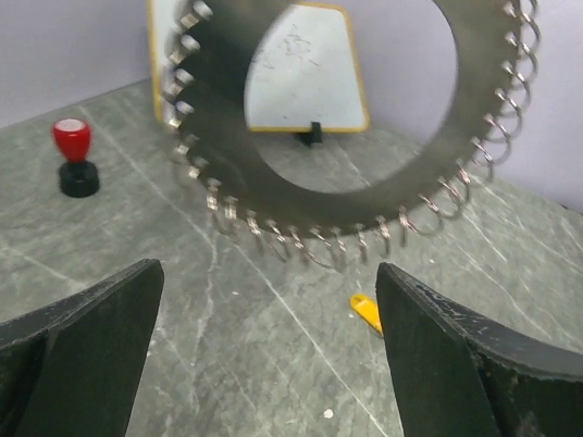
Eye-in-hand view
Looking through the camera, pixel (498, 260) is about 49 centimeters away.
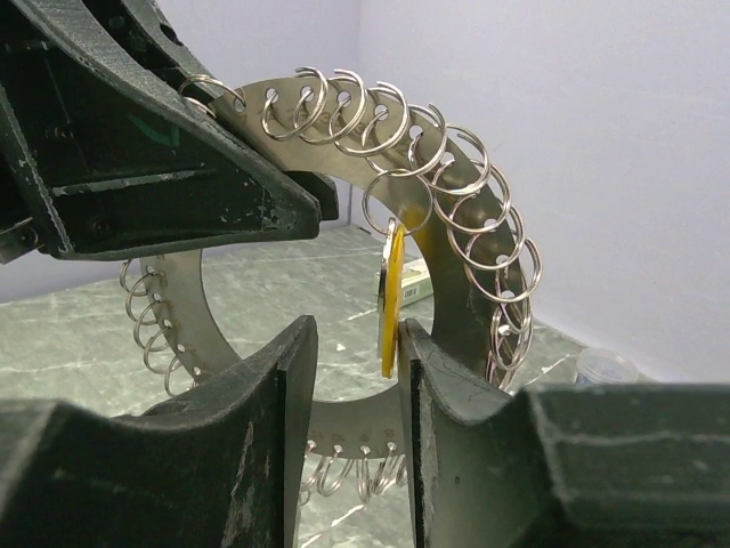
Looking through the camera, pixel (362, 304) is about 65 centimeters away.
